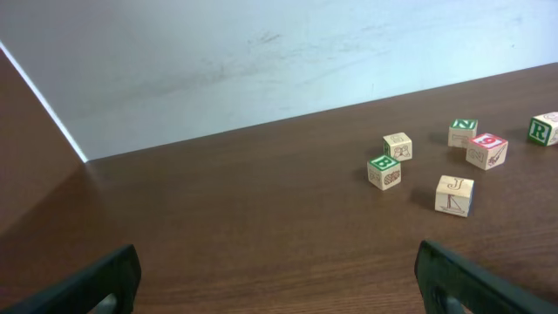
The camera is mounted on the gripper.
**Question:** Give the depth of the red-faced cube @ (486, 147) relative to the camera. (in cm) Round it.
**Answer:** approximately 34 cm

**Question:** sideways move needed to align with the red-faced cube @ (486, 147), in cm? Round it.
**Answer:** right: 25 cm

